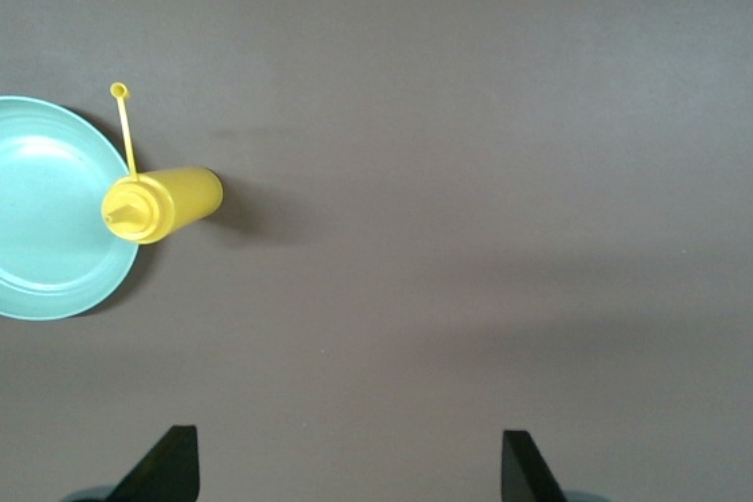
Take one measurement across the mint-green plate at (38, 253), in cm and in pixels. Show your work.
Actual span ~ 19.4 cm
Edges: (46, 102), (46, 318)
Span in the image = 318 - 102 = 216 px
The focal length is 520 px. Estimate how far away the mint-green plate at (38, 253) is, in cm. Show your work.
Depth = focal length * actual span / span in the image = 520 * 19.4 / 216 = 46.7 cm
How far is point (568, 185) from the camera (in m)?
0.505
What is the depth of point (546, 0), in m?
0.472
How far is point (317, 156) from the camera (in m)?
0.484
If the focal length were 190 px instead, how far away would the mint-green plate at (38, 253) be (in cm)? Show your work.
Depth = focal length * actual span / span in the image = 190 * 19.4 / 216 = 17.1 cm
